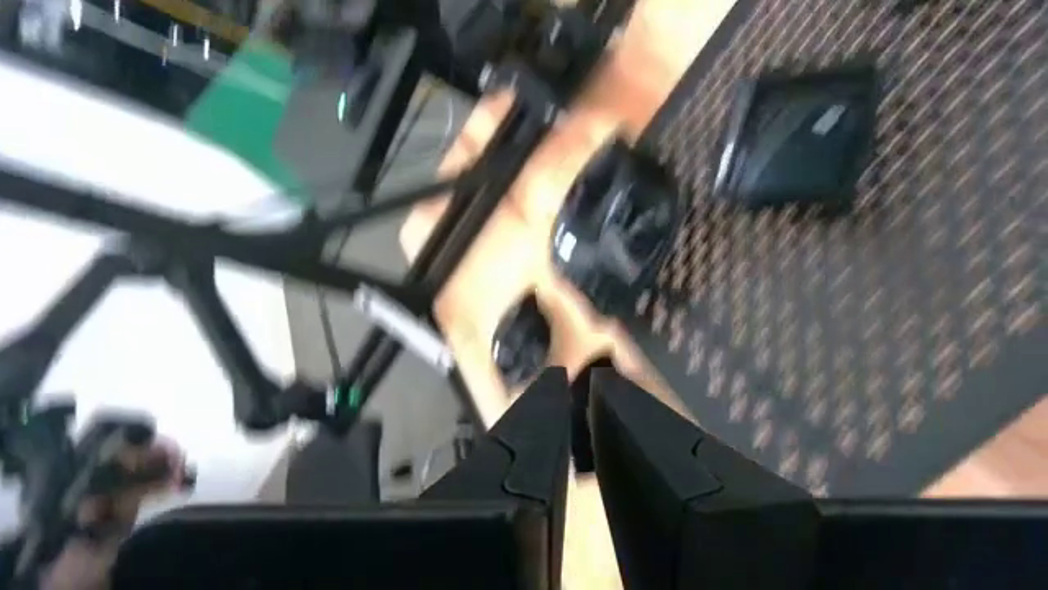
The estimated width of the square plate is 6.1 cm.
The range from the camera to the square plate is 23.8 cm.
